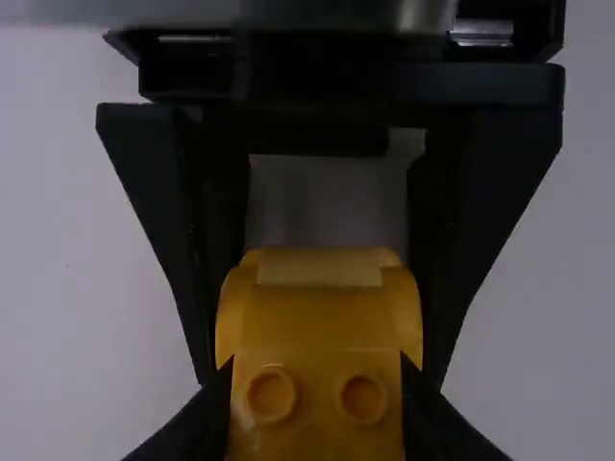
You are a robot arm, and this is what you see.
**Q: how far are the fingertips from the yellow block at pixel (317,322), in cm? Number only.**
2.2

